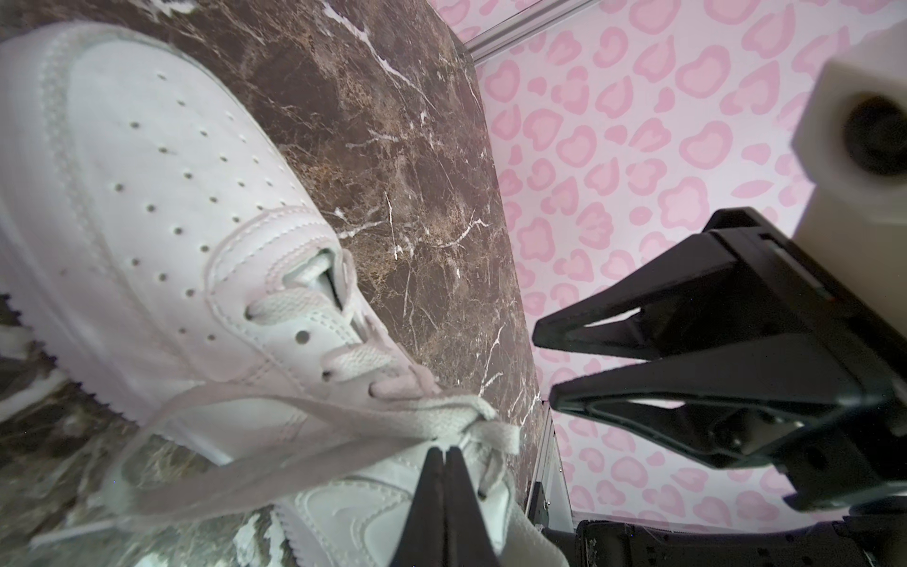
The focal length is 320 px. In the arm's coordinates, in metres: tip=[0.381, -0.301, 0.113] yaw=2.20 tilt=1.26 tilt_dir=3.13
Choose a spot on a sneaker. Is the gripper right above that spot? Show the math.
Sneaker: pixel (177, 270)
Spot straight below the gripper: (397, 464)
Gap right in the picture ≈ -0.059 m
Gap up in the picture ≈ 0.046 m
Picture right, in the arm's axes = (cos(yaw), sin(yaw)) = (cos(2.20), sin(2.20)) = (-0.589, 0.808)
Picture up, in the arm's axes = (-sin(yaw), cos(yaw)) = (-0.808, -0.589)
Move = gap right * picture right + gap up * picture up = -0.059 * (-0.589, 0.808) + 0.046 * (-0.808, -0.589) = (-0.002, -0.075) m
Target = tip + move = (0.381, -0.301) + (-0.002, -0.075) = (0.379, -0.376) m
Length of the move = sqrt((-0.002)^2 + (-0.075)^2) = 0.075 m
Lined up (within 0.02 m)? 0.075 >= 0.02, so no
